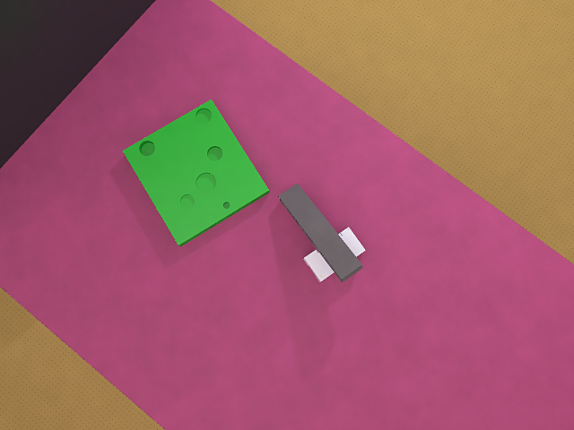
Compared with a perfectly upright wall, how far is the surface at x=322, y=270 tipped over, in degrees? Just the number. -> 90
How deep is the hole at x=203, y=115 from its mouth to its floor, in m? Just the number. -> 0.006
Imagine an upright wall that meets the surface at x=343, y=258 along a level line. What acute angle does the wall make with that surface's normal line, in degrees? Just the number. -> 17
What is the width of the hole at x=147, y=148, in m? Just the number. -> 0.030
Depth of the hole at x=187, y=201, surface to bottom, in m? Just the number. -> 0.004
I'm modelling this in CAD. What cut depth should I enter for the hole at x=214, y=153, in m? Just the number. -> 0.008
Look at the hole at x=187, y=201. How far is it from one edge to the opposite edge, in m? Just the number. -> 0.026
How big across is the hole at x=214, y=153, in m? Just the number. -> 0.029
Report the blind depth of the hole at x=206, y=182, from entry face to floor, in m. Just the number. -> 0.005
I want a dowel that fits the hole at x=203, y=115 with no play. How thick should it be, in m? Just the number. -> 0.030
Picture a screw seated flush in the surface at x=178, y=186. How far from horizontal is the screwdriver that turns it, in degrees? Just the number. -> 90
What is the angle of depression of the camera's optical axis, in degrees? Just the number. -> 80
